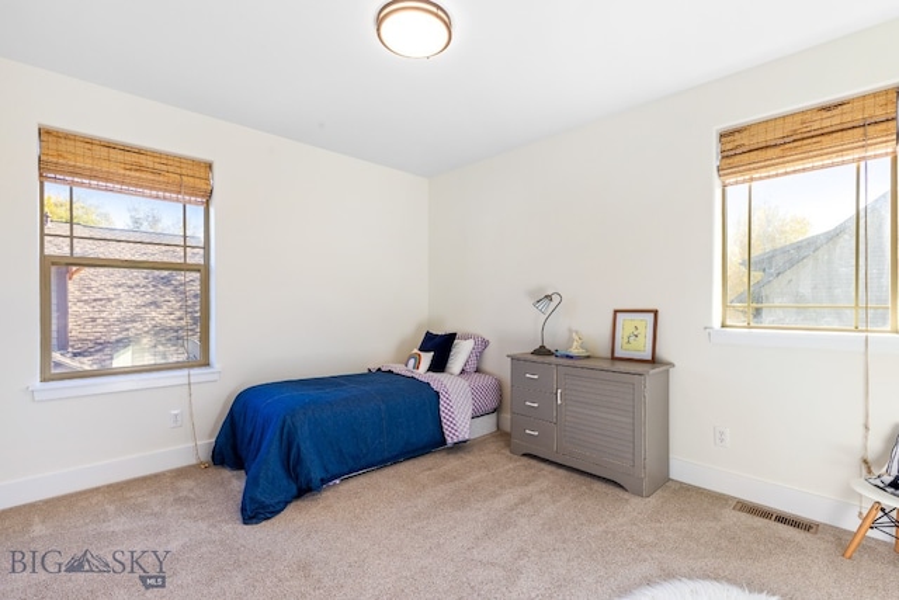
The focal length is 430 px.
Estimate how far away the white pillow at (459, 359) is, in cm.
385.0
